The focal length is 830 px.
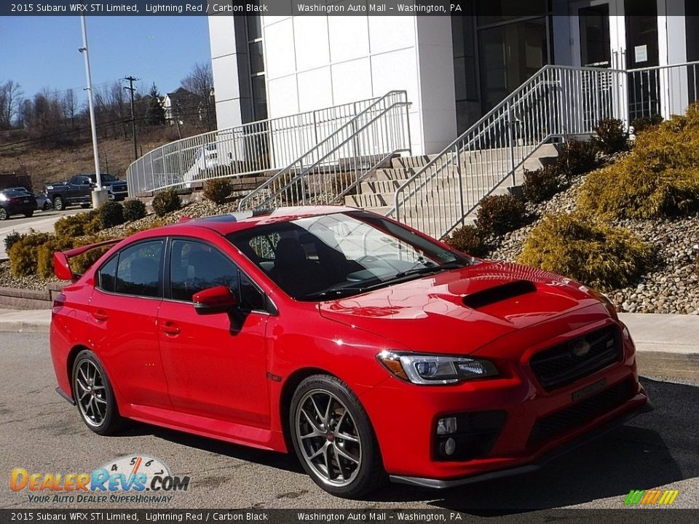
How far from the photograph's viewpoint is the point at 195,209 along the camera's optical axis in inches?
818

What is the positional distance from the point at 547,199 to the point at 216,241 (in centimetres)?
803

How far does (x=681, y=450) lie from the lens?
5.13 metres

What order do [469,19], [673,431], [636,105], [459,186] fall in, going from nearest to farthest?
[673,431] → [459,186] → [636,105] → [469,19]

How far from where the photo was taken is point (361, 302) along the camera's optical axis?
4.99 m

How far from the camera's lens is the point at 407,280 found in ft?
17.9

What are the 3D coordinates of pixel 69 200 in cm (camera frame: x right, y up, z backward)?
(-1560, 343, -4619)

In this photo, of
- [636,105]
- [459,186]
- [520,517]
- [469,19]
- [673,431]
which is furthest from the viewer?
[469,19]

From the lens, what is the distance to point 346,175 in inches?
655

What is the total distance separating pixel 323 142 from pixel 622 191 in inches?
269

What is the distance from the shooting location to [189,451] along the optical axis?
20.0ft

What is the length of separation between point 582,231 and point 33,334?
27.7 feet

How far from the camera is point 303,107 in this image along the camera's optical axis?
69.7 feet

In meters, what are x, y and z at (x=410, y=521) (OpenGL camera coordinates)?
(0.32, -1.39, -4.43)

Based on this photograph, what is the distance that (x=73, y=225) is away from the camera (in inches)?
875

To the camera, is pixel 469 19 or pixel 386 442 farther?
pixel 469 19

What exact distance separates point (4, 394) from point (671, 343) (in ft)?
21.6

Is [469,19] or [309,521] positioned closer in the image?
[309,521]

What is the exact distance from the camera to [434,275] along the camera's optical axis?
5.56 meters

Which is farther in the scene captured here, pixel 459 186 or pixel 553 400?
pixel 459 186

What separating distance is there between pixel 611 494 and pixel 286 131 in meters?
16.9

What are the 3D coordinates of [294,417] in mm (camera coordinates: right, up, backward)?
(-324, -916, -4883)

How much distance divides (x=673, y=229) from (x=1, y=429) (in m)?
7.98
